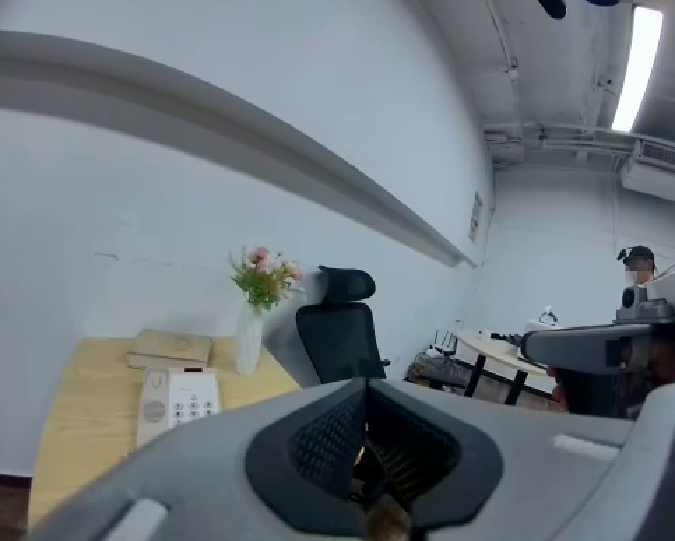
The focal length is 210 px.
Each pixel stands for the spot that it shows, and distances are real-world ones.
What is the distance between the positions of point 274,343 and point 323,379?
28.5 centimetres

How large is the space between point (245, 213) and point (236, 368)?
514 millimetres

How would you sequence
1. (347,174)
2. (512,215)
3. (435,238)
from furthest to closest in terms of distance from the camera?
(512,215) → (435,238) → (347,174)

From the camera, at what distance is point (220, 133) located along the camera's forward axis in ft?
1.983

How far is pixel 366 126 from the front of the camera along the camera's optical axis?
2.670 ft

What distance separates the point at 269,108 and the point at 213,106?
0.626 ft

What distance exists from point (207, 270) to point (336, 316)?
0.565 metres

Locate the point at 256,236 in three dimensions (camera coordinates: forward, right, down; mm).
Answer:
(774, -304, -126)

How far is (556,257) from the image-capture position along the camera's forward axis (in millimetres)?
1901

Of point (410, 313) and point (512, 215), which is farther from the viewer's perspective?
point (512, 215)

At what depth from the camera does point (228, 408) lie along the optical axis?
410 mm

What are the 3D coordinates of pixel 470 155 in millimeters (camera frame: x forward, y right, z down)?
(1773, 1334, -1212)

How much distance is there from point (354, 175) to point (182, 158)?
0.661 metres

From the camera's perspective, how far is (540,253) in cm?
207.4

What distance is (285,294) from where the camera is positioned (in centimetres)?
56.2

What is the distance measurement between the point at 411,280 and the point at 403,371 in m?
0.946

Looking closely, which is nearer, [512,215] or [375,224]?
[375,224]

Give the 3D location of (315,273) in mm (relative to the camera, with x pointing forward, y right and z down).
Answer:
(984, -105, 13)

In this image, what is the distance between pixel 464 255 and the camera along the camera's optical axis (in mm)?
2062

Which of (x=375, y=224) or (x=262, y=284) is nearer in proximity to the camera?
(x=262, y=284)

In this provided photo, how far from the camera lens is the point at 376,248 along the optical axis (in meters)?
1.256

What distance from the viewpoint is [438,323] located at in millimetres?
2270

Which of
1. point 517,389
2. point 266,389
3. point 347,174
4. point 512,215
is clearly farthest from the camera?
point 512,215
